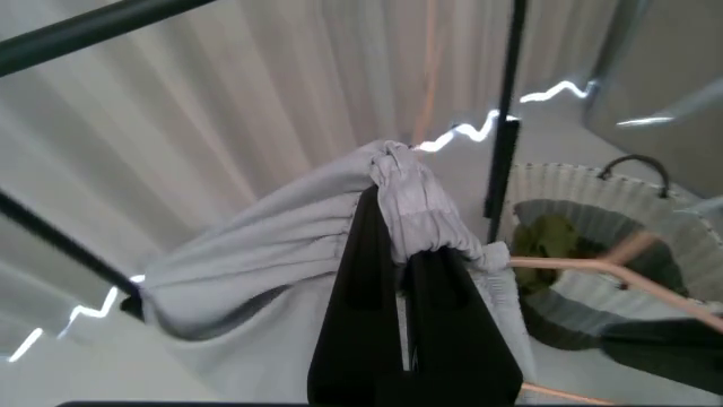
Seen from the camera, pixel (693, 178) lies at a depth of 132.3 centimeters.
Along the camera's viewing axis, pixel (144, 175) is 120.8 centimeters out.
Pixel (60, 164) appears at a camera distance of 104.8 centimeters.
